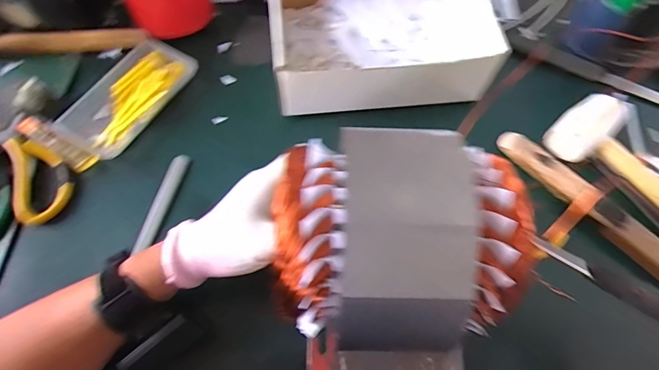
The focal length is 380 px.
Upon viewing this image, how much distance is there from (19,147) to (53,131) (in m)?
0.037

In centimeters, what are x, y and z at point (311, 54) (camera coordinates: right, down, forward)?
(-2.1, -16.0, 46.0)

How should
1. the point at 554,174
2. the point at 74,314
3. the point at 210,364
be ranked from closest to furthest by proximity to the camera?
1. the point at 74,314
2. the point at 210,364
3. the point at 554,174

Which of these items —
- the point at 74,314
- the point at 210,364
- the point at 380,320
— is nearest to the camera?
the point at 380,320

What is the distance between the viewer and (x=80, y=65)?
0.492 m

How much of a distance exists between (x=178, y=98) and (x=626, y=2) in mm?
536

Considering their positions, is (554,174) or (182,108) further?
(182,108)

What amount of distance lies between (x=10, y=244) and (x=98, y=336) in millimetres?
172

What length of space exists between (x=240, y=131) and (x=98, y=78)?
17.5cm

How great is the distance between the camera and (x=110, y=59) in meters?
0.479

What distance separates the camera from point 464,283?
0.711 feet

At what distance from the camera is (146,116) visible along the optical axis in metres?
0.442

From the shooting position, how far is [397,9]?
49.0 cm

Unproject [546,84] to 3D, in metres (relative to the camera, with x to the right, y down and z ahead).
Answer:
(0.303, -0.141, 0.525)

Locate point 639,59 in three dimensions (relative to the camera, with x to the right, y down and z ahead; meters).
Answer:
(0.384, -0.155, 0.466)

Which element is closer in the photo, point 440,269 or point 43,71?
point 440,269

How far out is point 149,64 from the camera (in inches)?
18.47

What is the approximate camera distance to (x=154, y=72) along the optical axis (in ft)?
1.516

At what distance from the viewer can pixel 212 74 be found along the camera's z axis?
19.03 inches

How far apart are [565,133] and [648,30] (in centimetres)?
22.0

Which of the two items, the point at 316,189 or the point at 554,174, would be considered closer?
the point at 316,189

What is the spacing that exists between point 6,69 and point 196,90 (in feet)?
0.819

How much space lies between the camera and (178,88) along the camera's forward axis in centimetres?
46.5
